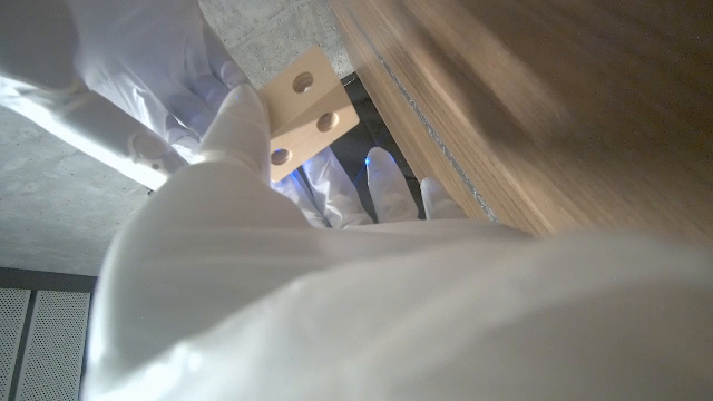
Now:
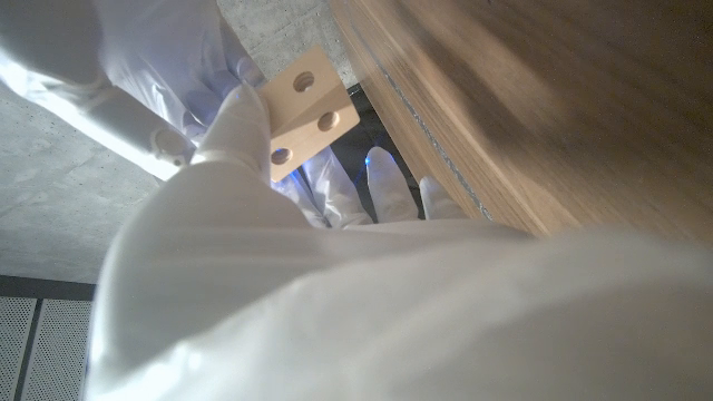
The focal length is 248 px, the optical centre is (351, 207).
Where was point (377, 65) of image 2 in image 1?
[374, 53]
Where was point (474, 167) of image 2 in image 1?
[472, 159]
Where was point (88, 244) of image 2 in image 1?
[82, 235]
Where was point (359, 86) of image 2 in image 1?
[355, 75]
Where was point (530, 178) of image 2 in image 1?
[532, 171]
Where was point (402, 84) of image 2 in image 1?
[400, 72]
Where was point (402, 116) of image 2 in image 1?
[400, 106]
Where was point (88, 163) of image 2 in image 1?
[79, 152]
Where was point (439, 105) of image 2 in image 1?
[438, 94]
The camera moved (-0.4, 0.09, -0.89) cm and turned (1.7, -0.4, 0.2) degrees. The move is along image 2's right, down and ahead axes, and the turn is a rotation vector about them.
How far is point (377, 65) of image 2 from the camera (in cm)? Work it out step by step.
Match in image 1: (374, 53)
Lens distortion: small, but non-square pixels can throw off triangulation
Depth ≈ 44.4 cm
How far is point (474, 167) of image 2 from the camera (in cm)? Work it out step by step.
Match in image 1: (472, 159)
Lens distortion: small
Corrected for the turn = (472, 159) rotated by (-1.7, 0.4, -0.2) degrees = (473, 166)
Parallax in x = 473 − 474 = -1 px, too small to triangulate
Depth ≈ 24.4 cm
